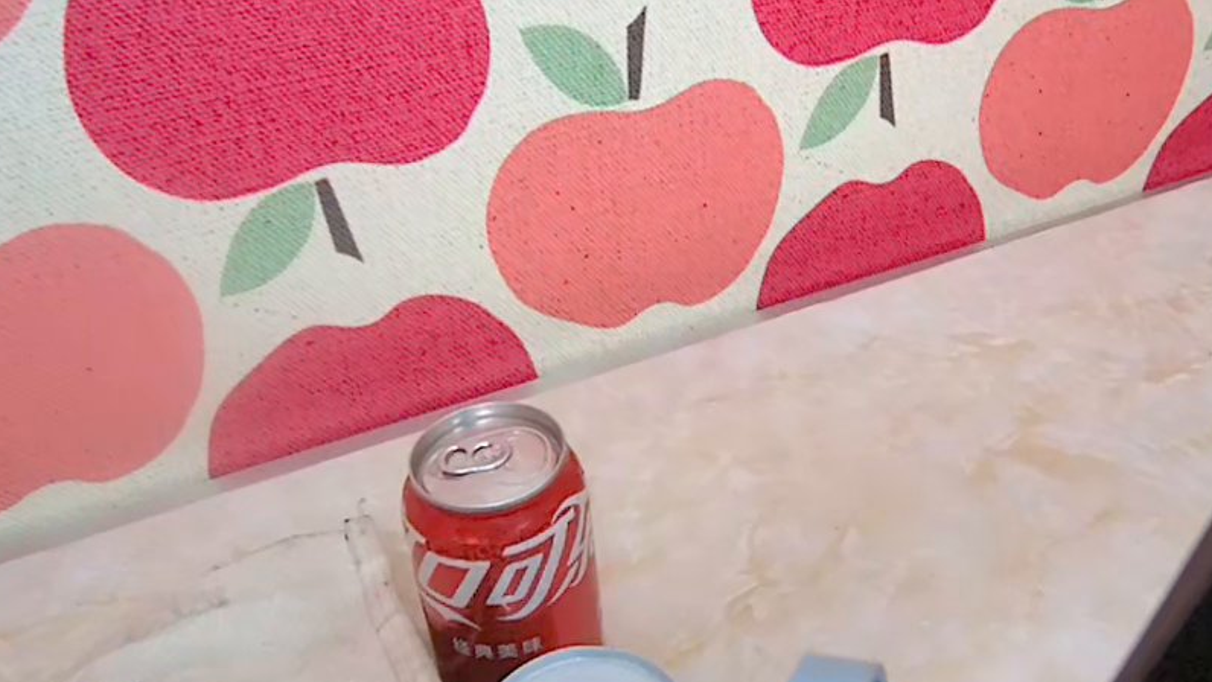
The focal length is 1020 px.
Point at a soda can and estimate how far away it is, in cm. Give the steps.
Pixel: (497, 524)
Opposite edges: (414, 575), (590, 545)
Span in pixels = √((590 − 414)² + (575 − 545)²) = 179 px
Actual span ≈ 5.9 cm
Distance = focal length × actual span / span in pixels = 1020 × 5.9 / 179 = 33.6 cm
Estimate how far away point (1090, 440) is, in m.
0.53
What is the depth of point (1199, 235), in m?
0.69
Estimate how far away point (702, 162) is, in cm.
60.5
